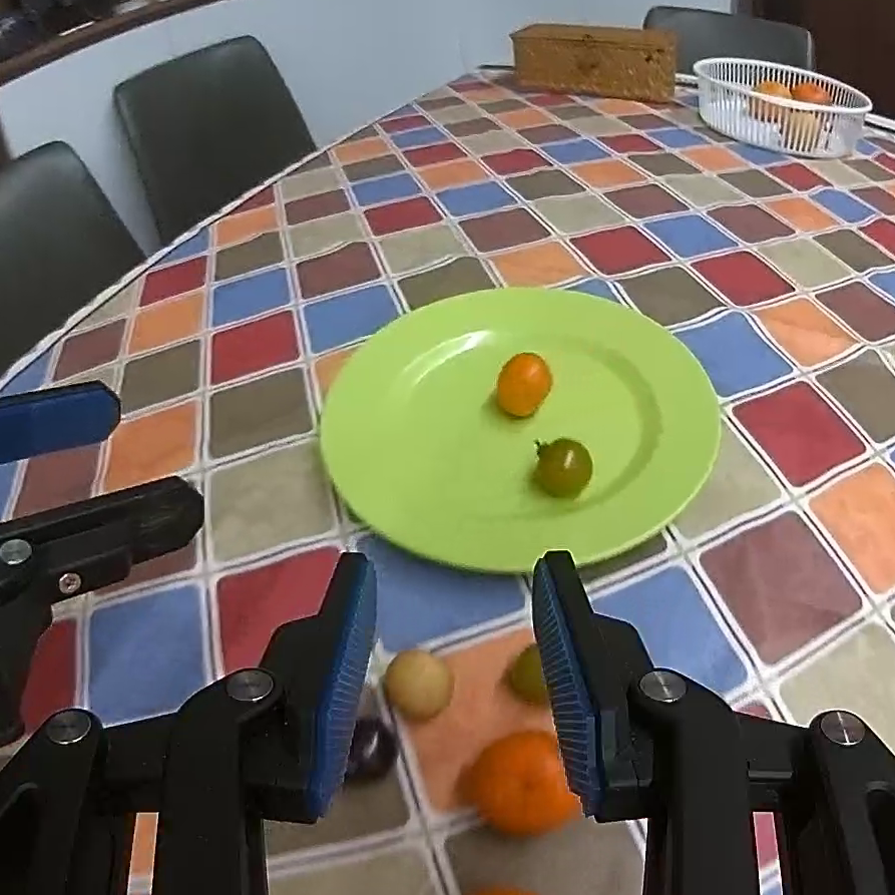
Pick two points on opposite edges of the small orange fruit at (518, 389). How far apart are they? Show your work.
Physical size ≈ 3.8 cm
Opposite edges: (503, 413), (540, 357)
Size in the image = √((540 − 503)² + (413 − 357)²) = 67 px
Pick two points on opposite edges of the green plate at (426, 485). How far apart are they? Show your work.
Physical size ≈ 21.9 cm
Opposite edges: (322, 459), (720, 402)
Size in the image = √((720 − 322)² + (459 − 402)²) = 402 px
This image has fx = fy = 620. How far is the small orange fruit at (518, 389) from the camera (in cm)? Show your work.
Depth = focal length × physical size / size in the image = 620 × 3.8 / 67 = 35.2 cm
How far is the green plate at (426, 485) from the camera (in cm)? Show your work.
Depth = focal length × physical size / size in the image = 620 × 21.9 / 402 = 33.8 cm
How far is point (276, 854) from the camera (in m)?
0.188
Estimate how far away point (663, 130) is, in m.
0.719
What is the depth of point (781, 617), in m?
0.244
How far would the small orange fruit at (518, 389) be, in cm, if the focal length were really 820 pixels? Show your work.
Depth = focal length × physical size / size in the image = 820 × 3.8 / 67 = 46.5 cm
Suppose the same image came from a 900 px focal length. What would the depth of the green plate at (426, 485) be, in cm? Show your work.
Depth = focal length × physical size / size in the image = 900 × 21.9 / 402 = 49.0 cm
